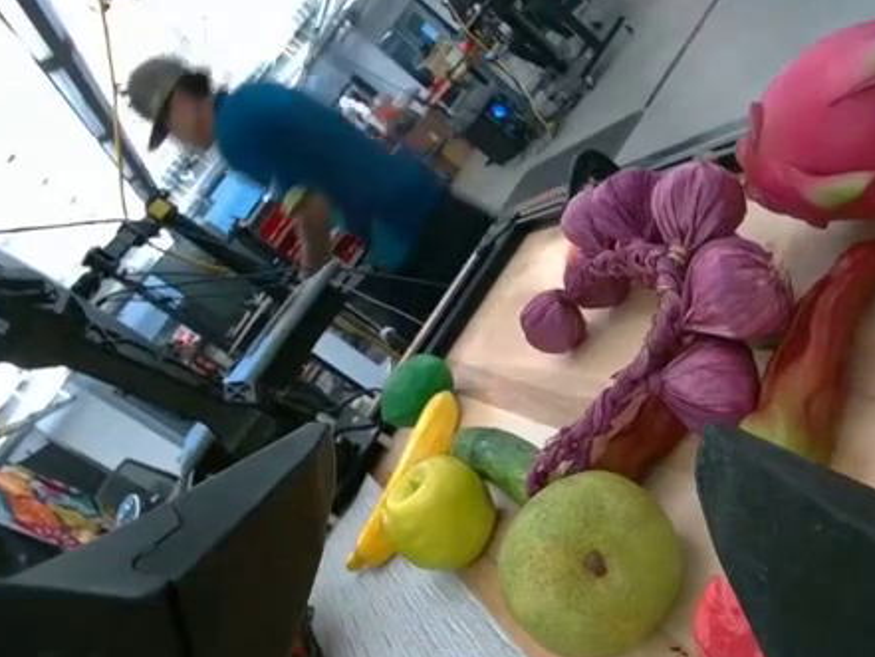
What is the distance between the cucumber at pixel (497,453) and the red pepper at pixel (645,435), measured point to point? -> 0.127 m.
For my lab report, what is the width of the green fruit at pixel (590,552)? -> 0.077 m.
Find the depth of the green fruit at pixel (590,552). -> 0.266 m.
